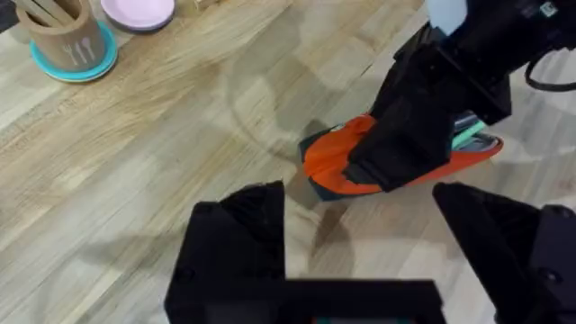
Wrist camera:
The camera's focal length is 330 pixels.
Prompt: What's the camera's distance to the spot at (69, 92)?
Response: 344 millimeters.

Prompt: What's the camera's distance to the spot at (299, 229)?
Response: 362 millimeters.

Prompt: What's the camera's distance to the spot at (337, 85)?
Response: 430 millimeters.

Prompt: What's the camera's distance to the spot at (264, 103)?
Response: 396 millimeters.

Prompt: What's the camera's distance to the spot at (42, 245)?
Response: 299 millimeters.

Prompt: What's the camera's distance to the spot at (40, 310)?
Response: 285 millimeters.

